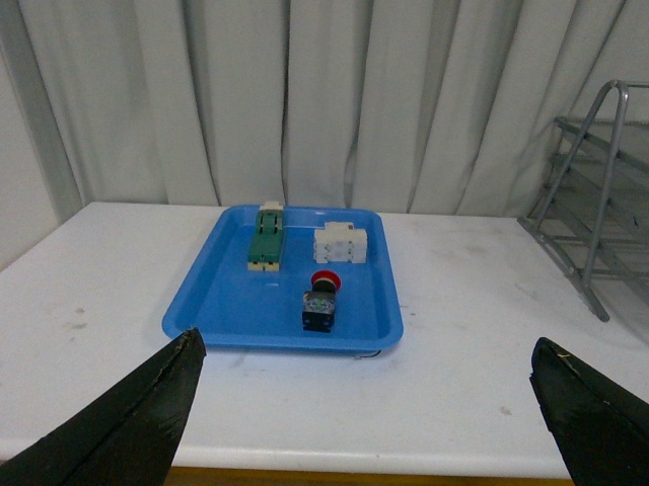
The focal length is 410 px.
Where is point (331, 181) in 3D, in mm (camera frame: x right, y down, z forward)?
(12, -115, 696)

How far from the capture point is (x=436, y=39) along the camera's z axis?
571 millimetres

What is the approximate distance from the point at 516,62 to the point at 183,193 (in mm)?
572

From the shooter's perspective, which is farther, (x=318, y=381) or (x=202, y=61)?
(x=202, y=61)

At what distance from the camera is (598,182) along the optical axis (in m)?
0.584

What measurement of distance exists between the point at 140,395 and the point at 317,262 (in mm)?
521

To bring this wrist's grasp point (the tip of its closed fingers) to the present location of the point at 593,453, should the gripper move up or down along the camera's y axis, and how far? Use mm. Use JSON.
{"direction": "down", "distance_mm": 19}

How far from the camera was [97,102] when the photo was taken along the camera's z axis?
2.066ft

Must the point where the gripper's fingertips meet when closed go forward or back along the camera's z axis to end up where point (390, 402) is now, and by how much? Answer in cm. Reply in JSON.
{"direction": "forward", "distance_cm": 29.0}

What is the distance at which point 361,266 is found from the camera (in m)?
0.590

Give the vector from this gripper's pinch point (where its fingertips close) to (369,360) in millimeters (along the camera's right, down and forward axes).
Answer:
(40, 100, 335)

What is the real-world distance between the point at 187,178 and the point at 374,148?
0.325m

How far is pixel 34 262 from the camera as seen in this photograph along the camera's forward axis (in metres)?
0.580

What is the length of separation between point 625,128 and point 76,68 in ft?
2.691

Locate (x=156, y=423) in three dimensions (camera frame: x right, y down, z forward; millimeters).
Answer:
(-33, 34, 79)

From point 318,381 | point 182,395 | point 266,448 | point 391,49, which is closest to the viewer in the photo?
point 182,395

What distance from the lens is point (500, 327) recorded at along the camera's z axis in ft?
1.603

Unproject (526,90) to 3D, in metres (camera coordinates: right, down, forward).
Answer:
(0.299, -0.234, 0.593)

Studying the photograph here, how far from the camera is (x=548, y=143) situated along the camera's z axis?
0.649 metres

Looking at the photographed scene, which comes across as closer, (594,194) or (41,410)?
(41,410)

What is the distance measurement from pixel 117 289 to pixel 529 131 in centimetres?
64.8

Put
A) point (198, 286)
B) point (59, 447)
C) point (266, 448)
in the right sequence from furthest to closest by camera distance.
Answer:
point (198, 286), point (266, 448), point (59, 447)

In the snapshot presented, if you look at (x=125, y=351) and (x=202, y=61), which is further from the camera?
(x=202, y=61)

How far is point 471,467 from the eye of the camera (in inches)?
13.55

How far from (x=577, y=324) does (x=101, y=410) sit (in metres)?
0.556

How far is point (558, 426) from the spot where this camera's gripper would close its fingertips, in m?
0.048

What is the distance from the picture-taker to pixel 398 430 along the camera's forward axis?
366 millimetres
